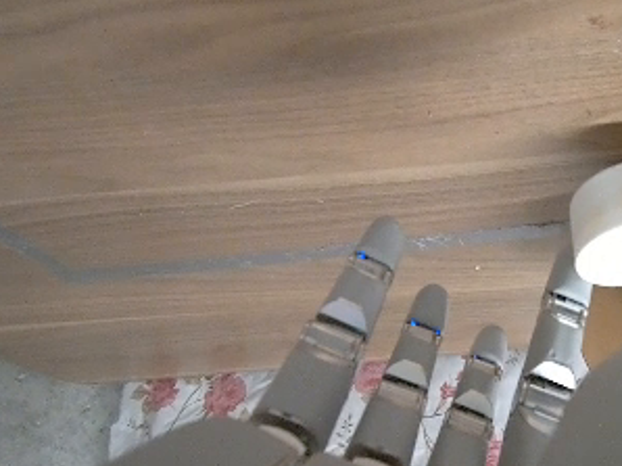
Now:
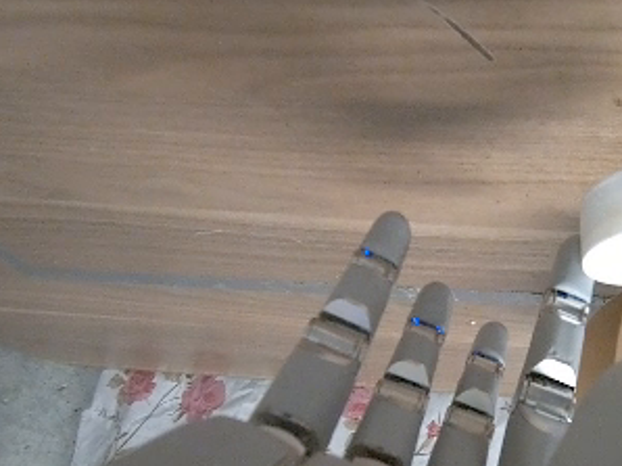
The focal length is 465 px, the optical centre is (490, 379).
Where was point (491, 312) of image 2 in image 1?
[493, 252]
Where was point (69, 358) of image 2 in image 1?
[92, 376]
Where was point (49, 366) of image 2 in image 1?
[72, 388]
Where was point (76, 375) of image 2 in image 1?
[97, 395]
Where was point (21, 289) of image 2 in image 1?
[58, 298]
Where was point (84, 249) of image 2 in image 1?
[123, 243]
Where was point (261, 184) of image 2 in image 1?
[291, 146]
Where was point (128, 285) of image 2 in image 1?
[160, 277]
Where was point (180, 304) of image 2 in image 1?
[208, 291]
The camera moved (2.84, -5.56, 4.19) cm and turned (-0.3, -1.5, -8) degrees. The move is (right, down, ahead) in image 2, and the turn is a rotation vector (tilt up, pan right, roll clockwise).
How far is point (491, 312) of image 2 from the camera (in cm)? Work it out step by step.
In image 1: (493, 252)
Lens distortion: small, but non-square pixels can throw off triangulation
Depth ~ 38.1 cm
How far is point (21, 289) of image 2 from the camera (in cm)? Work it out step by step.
In image 1: (58, 298)
Lens distortion: small, but non-square pixels can throw off triangulation
Depth ~ 40.6 cm
